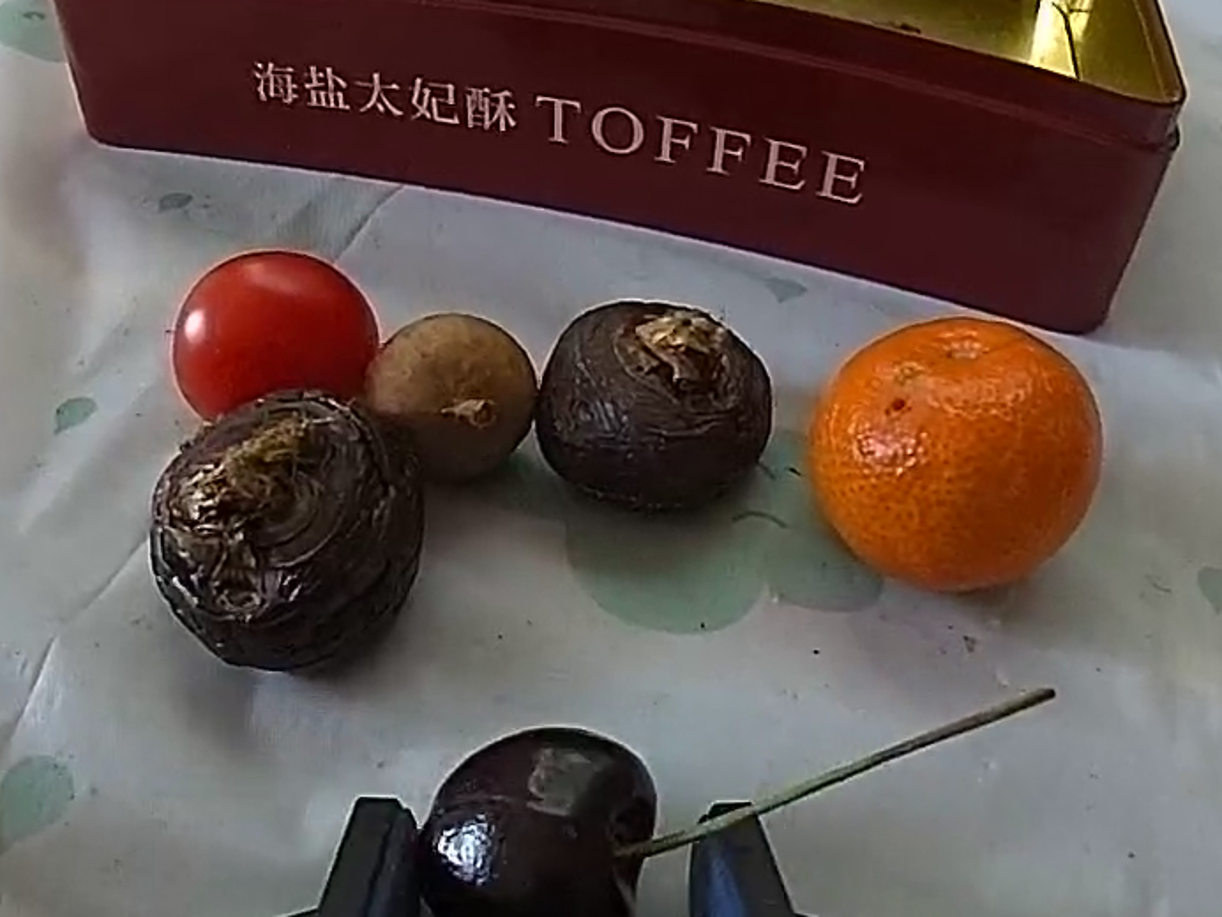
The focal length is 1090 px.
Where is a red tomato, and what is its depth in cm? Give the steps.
Position in the image: (269, 318)
Edges: (174, 343), (373, 313)
Size in the image = √((373 − 174)² + (343 − 313)²) = 201 px
True size ≈ 3.0 cm
Distance from the camera = focal length × true size ÷ size in the image = 1090 × 3.0 ÷ 201 = 16.3 cm
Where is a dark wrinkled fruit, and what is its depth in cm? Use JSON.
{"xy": [288, 511], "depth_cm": 13.2}
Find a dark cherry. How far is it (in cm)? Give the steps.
Position in the image: (523, 838)
Edges: (428, 821), (636, 868)
Size in the image = √((636 − 428)² + (868 − 821)²) = 213 px
True size ≈ 2.3 cm
Distance from the camera = focal length × true size ÷ size in the image = 1090 × 2.3 ÷ 213 = 11.8 cm
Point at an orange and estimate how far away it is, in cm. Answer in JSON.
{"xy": [956, 439], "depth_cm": 13.2}
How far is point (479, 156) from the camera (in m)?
0.201
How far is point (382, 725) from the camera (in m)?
0.140
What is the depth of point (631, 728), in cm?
14.0
